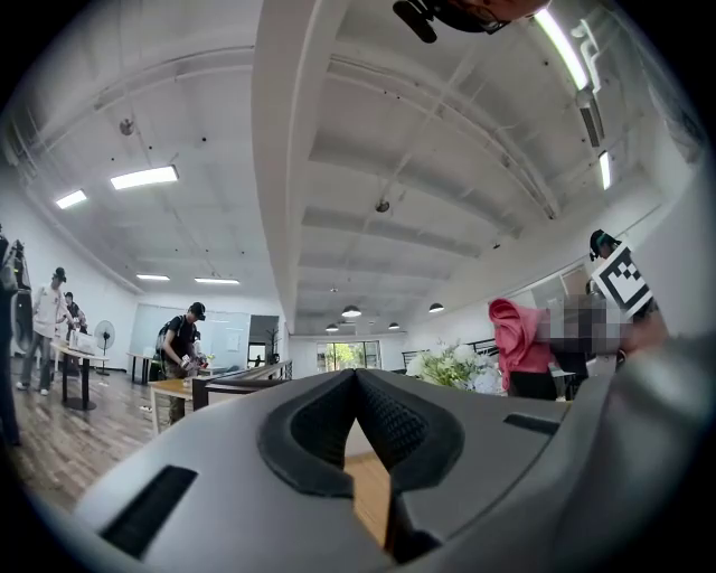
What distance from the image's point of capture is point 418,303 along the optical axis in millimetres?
6527

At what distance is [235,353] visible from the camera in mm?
3832

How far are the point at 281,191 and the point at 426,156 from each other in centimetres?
229.5

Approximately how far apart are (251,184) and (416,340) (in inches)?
269.74

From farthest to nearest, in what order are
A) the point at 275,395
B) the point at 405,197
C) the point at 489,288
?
1. the point at 489,288
2. the point at 405,197
3. the point at 275,395

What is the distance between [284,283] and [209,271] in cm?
360.5

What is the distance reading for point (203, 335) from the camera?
3.675 meters

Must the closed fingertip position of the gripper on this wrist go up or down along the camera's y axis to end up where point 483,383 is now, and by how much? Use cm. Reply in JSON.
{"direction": "down", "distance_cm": 11.7}

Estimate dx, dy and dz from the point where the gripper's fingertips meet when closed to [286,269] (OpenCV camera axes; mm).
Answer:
(-849, -294, 1932)

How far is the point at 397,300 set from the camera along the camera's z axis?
6568 mm

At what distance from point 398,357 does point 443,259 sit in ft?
13.601

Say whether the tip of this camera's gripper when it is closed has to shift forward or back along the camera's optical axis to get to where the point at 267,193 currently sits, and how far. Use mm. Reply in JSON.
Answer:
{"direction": "forward", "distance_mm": 899}

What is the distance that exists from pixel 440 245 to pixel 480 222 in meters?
1.177

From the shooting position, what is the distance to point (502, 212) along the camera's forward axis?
2.957 m

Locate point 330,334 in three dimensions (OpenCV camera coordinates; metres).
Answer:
(-0.864, 1.731, 6.183)

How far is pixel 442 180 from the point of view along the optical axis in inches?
95.48

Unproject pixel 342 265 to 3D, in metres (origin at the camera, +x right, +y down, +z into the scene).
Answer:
(-0.294, -0.616, 4.593)

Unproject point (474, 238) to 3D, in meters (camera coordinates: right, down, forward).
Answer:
(3.348, -1.362, 3.971)

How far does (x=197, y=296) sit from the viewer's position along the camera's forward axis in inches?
160.73

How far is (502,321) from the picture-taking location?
0.185 m

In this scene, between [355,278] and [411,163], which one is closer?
[411,163]

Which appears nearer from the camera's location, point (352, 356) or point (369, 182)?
point (369, 182)

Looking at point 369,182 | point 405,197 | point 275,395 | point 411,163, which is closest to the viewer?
point 275,395

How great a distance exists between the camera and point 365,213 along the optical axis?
10.383ft

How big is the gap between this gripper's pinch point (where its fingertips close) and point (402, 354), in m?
7.188

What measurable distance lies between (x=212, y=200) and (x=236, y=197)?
52.1cm

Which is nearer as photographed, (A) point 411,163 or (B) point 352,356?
(A) point 411,163
